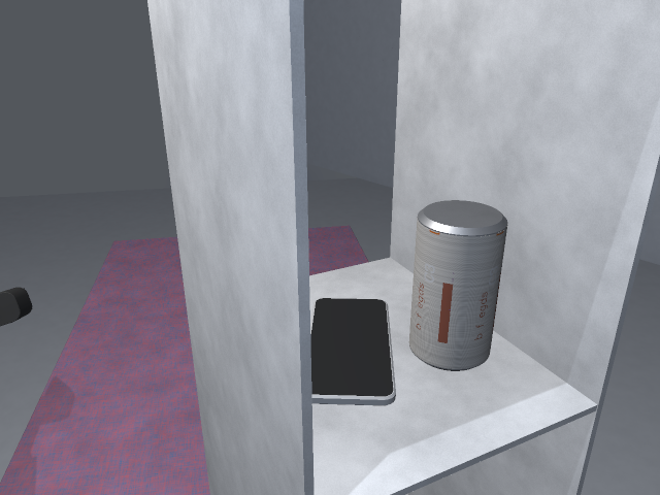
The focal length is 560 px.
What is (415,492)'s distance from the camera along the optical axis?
683mm

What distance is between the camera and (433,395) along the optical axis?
1.350 feet

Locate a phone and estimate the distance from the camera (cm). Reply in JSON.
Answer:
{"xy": [352, 353], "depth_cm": 44.6}

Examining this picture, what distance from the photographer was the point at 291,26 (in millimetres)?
200

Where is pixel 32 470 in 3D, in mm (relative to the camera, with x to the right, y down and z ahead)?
(-399, 300, 745)

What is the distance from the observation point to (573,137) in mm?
376

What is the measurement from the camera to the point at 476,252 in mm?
391

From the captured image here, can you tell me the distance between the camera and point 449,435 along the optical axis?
37.4 cm

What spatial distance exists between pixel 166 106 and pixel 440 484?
1.609 ft

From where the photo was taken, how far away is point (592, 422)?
16.09 inches

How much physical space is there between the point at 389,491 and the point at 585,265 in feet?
0.667

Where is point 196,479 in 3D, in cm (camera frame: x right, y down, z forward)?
(-17.6, 30.5, 73.2)

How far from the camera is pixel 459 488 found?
59.0 centimetres

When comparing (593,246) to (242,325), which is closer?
(242,325)

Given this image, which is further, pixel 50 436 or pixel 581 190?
pixel 50 436

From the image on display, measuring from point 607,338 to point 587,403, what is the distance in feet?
0.179

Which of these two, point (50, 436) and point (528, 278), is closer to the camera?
point (528, 278)

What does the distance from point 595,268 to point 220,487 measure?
1.353ft

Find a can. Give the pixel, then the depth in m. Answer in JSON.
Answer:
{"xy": [456, 283], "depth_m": 0.402}
